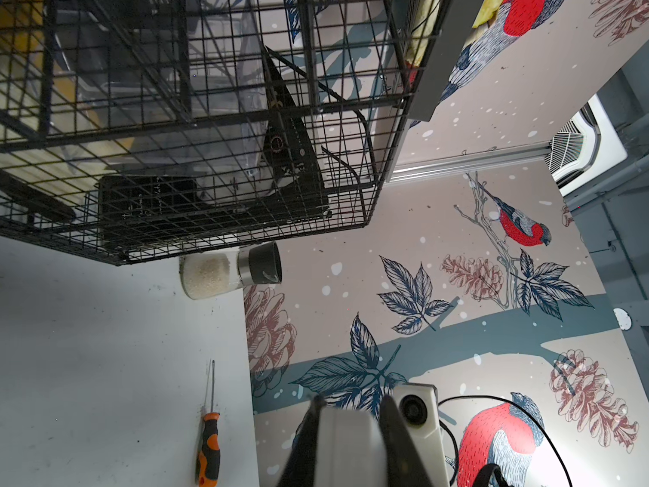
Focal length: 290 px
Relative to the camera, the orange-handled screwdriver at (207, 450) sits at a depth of 39.2 centimeters.
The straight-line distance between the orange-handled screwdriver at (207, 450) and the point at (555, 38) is 86.1 centimeters.
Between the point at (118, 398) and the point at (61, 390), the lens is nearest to the point at (61, 390).
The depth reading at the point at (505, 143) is 81.1 centimeters.
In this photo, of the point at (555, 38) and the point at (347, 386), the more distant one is the point at (347, 386).
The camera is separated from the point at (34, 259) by 22.3 centimeters.
